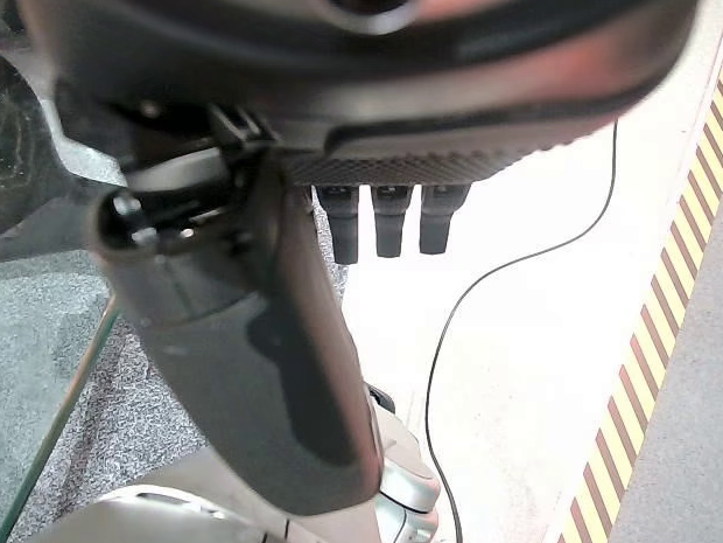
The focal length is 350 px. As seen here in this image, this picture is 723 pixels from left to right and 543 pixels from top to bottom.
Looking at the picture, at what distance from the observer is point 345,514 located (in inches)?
6.04

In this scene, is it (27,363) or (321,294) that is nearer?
(321,294)

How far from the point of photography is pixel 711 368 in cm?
69.4

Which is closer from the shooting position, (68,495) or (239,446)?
(239,446)

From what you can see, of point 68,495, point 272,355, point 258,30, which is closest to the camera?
point 258,30

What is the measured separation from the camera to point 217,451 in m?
0.07

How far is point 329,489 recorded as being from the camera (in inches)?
3.11

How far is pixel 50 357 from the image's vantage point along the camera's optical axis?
2.274 feet

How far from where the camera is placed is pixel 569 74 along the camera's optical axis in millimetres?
46

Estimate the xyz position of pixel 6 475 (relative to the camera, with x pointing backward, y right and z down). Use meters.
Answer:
(-0.622, -0.655, 0.377)

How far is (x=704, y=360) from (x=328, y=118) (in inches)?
38.11

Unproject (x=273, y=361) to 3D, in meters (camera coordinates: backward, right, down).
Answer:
(-0.062, -0.016, 0.016)

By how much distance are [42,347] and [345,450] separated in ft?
2.94

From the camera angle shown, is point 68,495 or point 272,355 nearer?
point 272,355

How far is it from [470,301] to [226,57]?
2.360ft

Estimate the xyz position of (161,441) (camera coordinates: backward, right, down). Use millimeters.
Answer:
(-626, -360, 307)

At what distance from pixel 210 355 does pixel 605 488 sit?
83.3 centimetres

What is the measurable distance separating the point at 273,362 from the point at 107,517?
0.385 feet

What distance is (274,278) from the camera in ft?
0.19

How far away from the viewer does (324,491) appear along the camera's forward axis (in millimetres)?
79

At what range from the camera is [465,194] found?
0.422 ft

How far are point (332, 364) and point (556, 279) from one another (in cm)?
78.9

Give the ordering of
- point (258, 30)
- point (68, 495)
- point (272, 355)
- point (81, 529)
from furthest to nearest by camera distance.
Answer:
point (68, 495) > point (81, 529) > point (272, 355) > point (258, 30)
